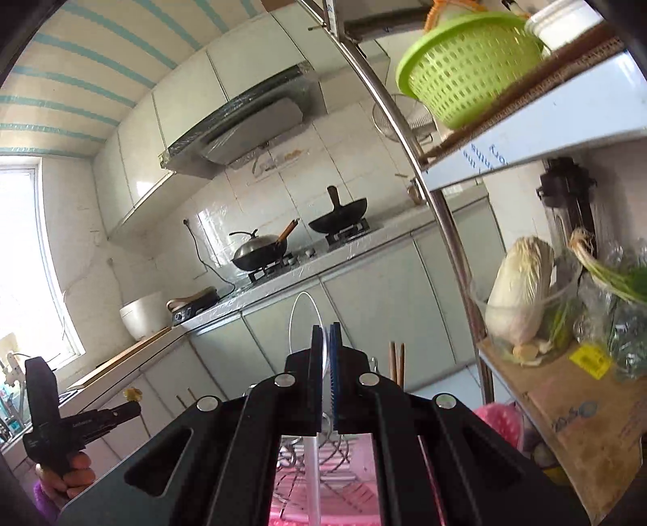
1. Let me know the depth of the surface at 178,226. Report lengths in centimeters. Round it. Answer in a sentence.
From the viewpoint of this photo, the surface at 178,226 is 163 cm away.
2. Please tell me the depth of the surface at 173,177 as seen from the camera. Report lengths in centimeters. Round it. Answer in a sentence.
In camera coordinates, the surface at 173,177 has a depth of 118 cm.
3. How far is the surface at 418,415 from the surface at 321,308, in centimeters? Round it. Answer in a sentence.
The surface at 418,415 and the surface at 321,308 are 95 cm apart.
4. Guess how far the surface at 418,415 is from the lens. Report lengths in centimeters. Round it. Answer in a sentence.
The surface at 418,415 has a depth from the camera of 7 cm.
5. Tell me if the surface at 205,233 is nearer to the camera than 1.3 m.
nope
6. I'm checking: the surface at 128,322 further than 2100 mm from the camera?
nope
